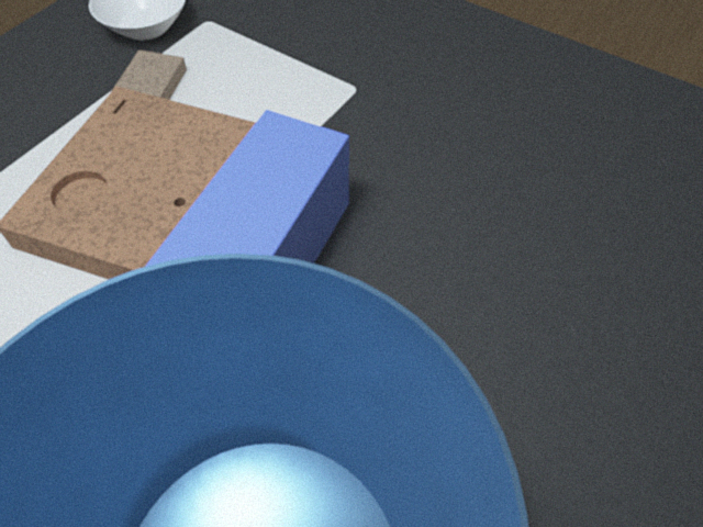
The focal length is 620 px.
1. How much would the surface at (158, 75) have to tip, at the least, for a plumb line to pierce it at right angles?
0°.
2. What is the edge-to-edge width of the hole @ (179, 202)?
0.4 inches.
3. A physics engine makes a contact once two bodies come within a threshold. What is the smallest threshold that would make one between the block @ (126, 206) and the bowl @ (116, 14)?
3.4 inches.
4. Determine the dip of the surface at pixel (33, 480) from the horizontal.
82°.
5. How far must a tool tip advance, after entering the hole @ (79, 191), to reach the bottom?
0.4 inches.
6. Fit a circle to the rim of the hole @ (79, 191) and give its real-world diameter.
1.8 inches.
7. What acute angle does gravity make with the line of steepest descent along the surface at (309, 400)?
11°.
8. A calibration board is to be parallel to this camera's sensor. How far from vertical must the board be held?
56°.
